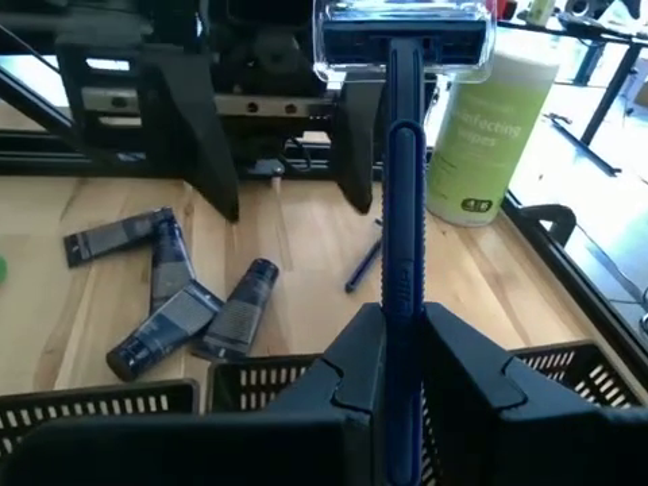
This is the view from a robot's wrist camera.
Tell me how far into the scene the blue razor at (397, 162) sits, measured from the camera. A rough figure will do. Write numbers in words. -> ten centimetres
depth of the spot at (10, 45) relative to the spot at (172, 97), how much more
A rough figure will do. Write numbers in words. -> fifty-four centimetres
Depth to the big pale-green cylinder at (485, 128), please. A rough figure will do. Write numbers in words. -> forty-six centimetres
